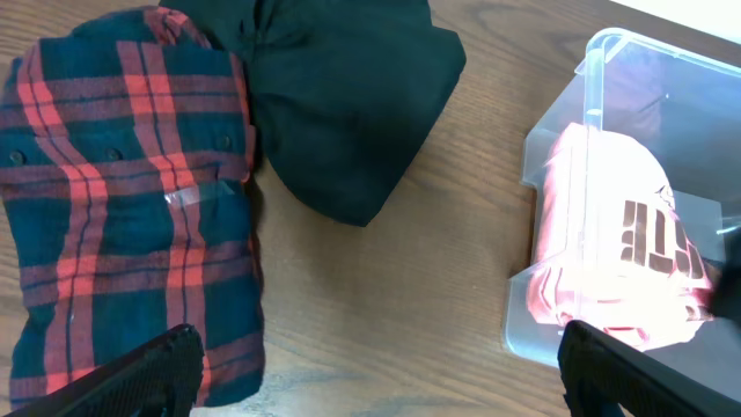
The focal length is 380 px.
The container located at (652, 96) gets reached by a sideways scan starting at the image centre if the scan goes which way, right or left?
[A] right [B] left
A

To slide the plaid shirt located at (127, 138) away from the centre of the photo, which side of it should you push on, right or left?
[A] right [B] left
A

